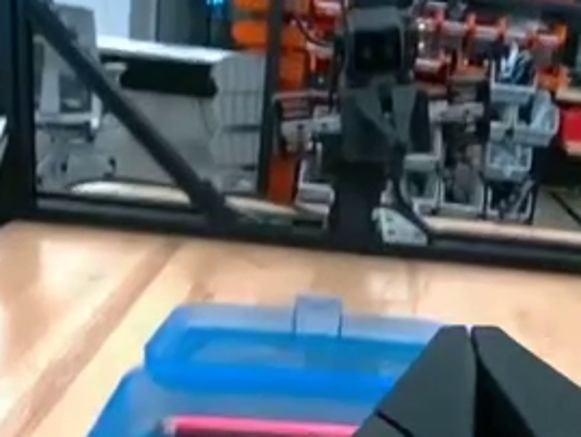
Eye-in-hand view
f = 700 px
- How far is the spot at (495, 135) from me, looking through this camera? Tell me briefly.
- Looking through the camera, the spot at (495, 135) is about 207.7 cm away.
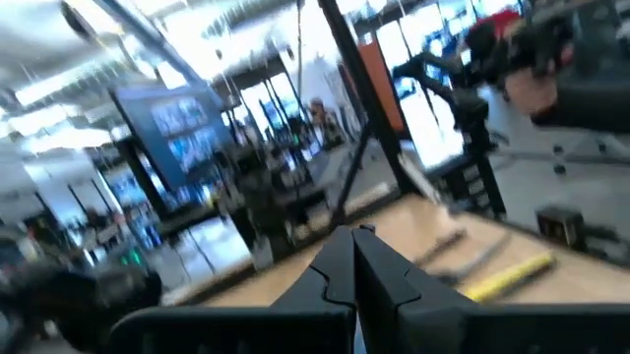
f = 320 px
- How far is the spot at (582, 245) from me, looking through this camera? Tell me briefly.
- Looking through the camera, the spot at (582, 245) is about 40.5 cm away.
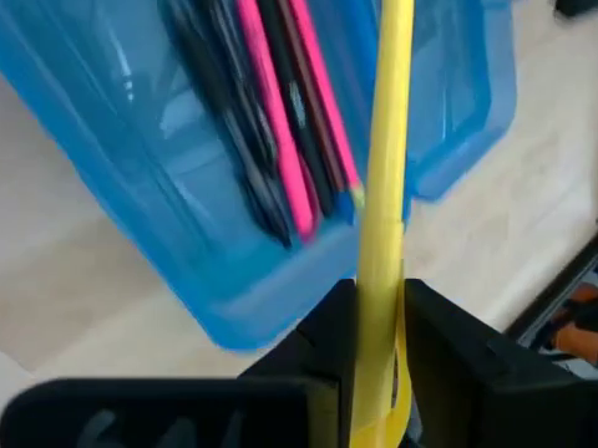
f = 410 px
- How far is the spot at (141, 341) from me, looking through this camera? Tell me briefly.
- Looking through the camera, the spot at (141, 341) is about 21.8 cm away.
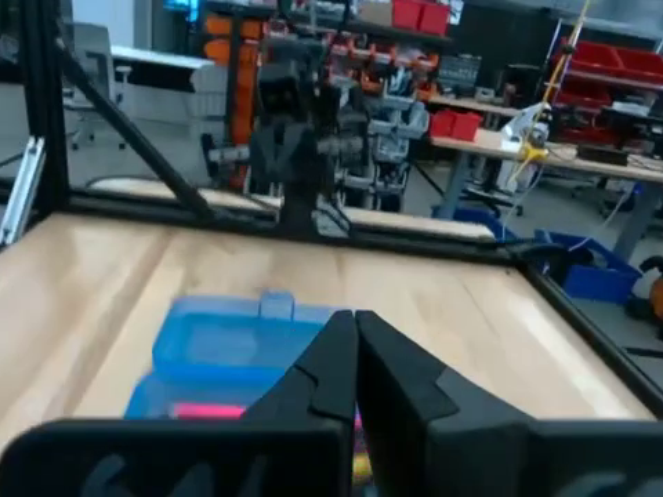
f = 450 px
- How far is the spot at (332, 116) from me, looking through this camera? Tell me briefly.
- Looking through the camera, the spot at (332, 116) is about 48.4 cm away.
